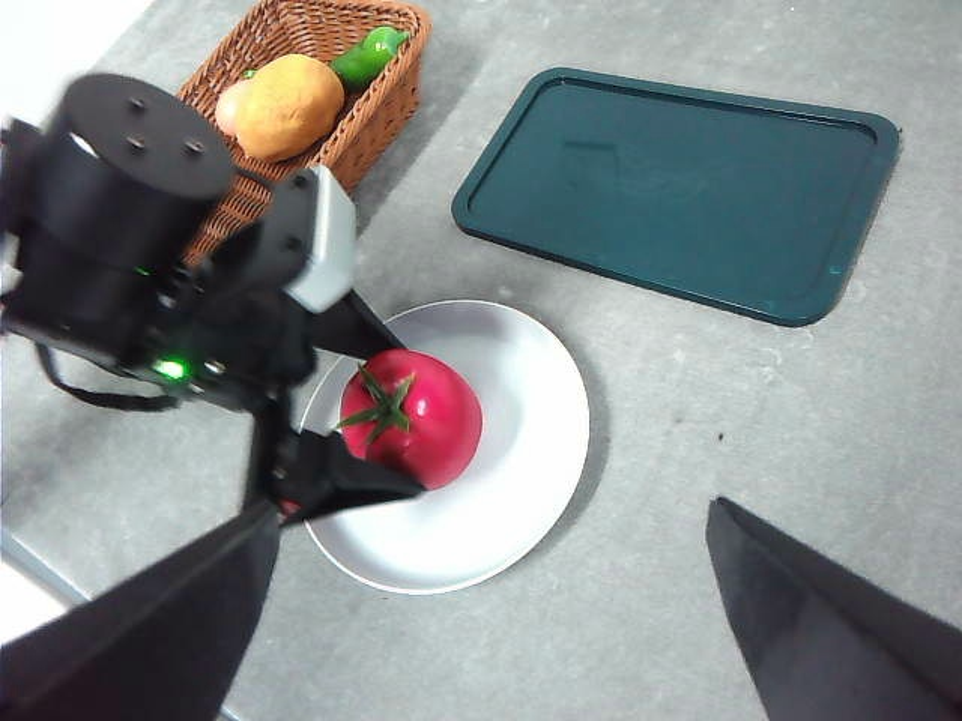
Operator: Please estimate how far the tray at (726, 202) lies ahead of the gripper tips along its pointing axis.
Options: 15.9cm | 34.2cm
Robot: 34.2cm
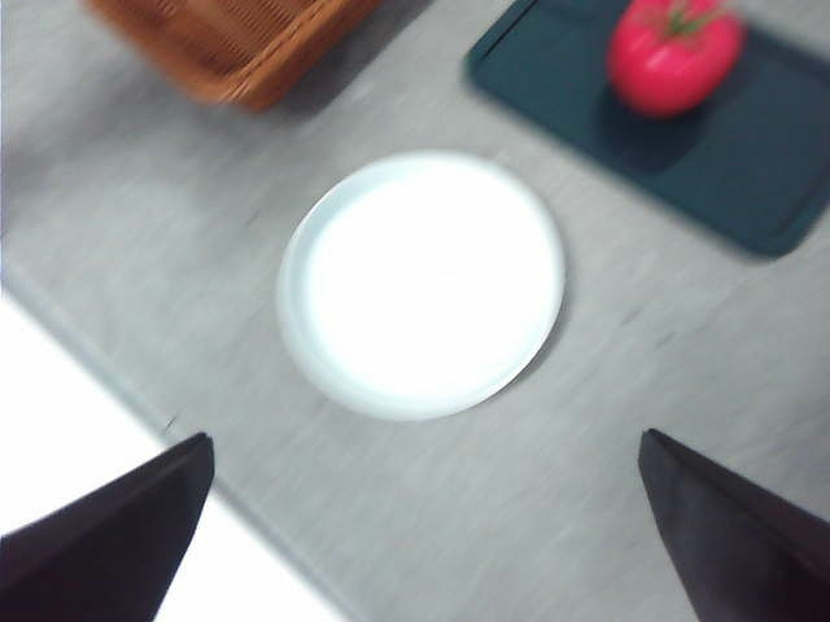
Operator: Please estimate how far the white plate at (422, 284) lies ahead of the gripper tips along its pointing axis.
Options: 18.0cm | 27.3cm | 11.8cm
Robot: 27.3cm
